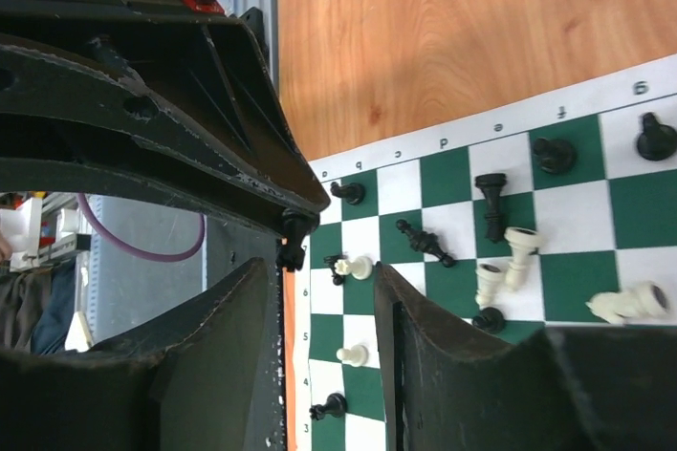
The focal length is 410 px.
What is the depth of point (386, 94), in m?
0.320
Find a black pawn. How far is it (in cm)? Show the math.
Pixel: (659, 139)
Opposite edges: (654, 161), (662, 124)
Span in pixels = √((662 - 654)² + (161 - 124)²) = 38 px
Real span ≈ 1.7 cm
Distance from the camera = focal length × real span / span in pixels = 410 × 1.7 / 38 = 18.3 cm
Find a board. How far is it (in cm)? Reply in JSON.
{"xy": [636, 217], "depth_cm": 20.3}
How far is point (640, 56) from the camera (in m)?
0.210
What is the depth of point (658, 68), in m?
0.203
